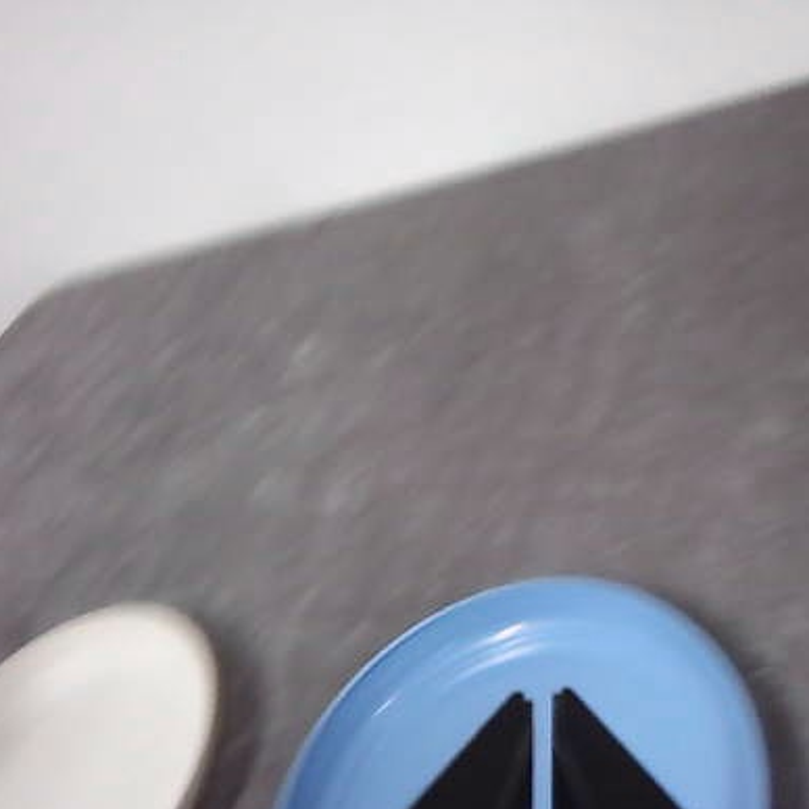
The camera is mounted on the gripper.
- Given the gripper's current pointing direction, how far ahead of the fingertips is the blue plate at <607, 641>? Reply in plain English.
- Roughly 242 mm.
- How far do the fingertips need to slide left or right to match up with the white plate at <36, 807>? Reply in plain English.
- About 251 mm to the left.
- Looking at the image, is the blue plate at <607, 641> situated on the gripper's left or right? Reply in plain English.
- Right, no doubt.
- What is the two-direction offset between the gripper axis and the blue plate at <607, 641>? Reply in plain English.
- It's 29 mm to the right and 127 mm down.
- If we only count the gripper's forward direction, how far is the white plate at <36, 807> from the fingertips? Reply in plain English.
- That'd be 281 mm.
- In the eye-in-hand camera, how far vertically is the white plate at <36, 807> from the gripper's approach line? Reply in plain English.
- Offset is 244 mm down.
